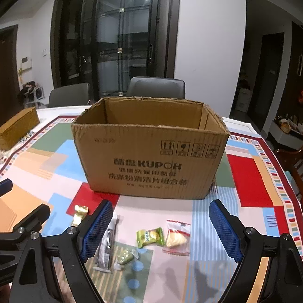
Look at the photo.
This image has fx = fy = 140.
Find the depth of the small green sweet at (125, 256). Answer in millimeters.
171 millimeters.
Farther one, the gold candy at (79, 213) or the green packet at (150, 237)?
The gold candy.
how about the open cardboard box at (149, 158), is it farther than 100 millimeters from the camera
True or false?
True.
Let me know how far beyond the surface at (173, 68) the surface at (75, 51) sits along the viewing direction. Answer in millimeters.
360 millimeters.
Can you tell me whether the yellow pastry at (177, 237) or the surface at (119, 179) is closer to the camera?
The yellow pastry at (177, 237).
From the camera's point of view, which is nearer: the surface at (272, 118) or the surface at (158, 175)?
The surface at (158, 175).
